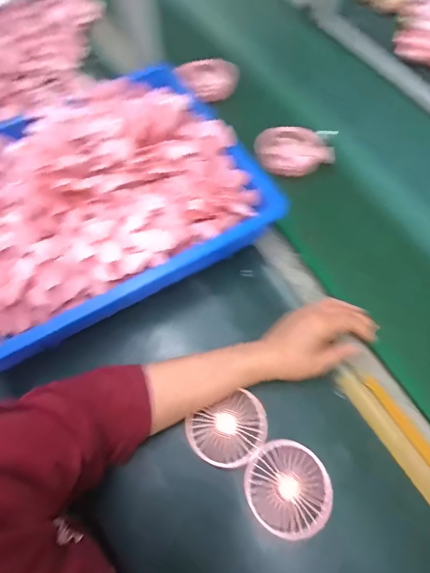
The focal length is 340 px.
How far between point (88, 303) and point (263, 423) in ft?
0.80

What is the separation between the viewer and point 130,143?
1.625 ft

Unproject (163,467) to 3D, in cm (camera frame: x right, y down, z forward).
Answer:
(-5.9, 20.9, 39.1)

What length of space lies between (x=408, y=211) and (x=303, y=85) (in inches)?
12.57

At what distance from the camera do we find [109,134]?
49.8 cm

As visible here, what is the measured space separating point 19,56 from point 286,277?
2.510ft

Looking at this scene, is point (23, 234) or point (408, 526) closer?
point (408, 526)

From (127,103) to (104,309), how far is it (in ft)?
1.14

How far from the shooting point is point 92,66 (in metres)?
0.70

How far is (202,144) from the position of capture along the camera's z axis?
476 millimetres

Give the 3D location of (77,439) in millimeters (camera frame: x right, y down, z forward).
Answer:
(-118, 131, 290)

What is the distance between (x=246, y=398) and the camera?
1.315 feet

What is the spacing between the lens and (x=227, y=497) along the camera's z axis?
0.40 meters

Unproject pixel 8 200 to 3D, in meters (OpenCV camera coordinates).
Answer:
(-0.301, -0.125, 0.493)

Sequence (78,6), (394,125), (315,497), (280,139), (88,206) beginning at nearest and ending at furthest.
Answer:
(315,497) < (88,206) < (280,139) < (394,125) < (78,6)

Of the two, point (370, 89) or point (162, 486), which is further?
point (370, 89)

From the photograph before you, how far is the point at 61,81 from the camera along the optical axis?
672mm

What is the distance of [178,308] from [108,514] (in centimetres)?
25.1

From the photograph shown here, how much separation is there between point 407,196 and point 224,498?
60.7 cm

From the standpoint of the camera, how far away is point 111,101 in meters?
0.54

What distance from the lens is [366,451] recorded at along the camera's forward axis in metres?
0.41

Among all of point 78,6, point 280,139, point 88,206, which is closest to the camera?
point 88,206

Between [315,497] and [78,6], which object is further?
[78,6]
